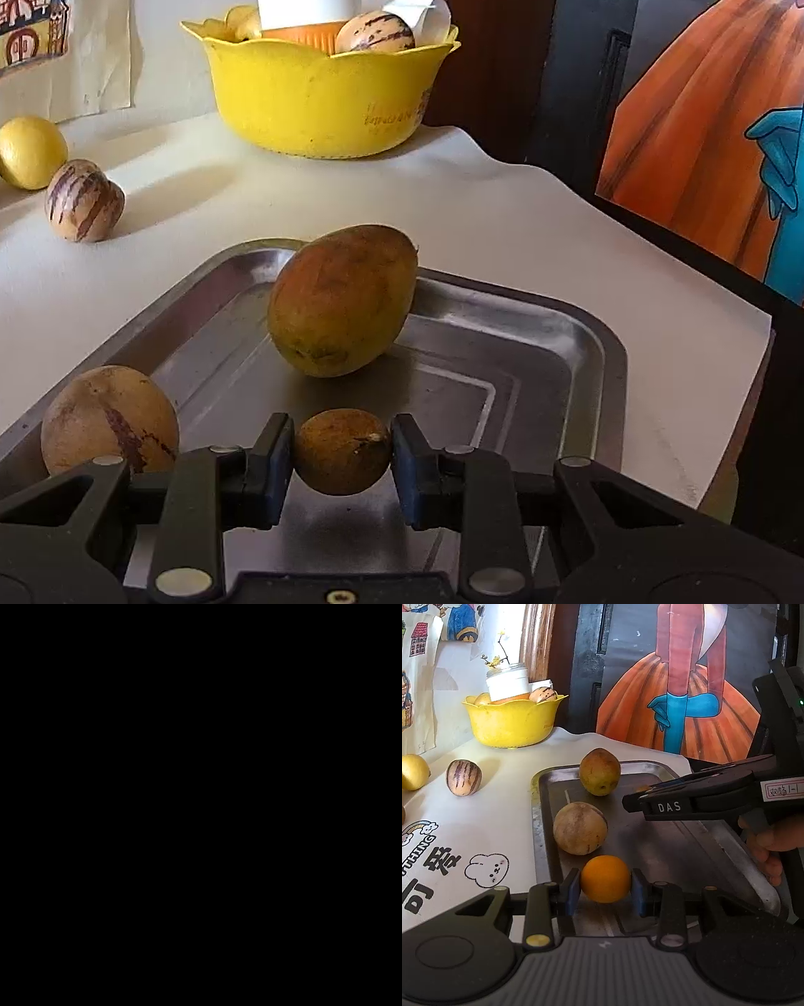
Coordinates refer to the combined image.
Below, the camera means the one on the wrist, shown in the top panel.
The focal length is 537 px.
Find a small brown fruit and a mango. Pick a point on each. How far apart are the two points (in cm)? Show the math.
Small brown fruit: at (340, 450), depth: about 12.2 cm
Mango: at (343, 301), depth: about 18.7 cm
Offset across the image: about 3.5 cm
Depth offset = 18.7 - 12.2 = 6.5 cm
Distance = sqrt(offset across the image^2 + depth offset^2) = sqrt(3.5^2 + 6.5^2) = 7.4 cm
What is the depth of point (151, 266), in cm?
27.4
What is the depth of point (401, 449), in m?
0.117
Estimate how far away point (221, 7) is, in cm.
42.4
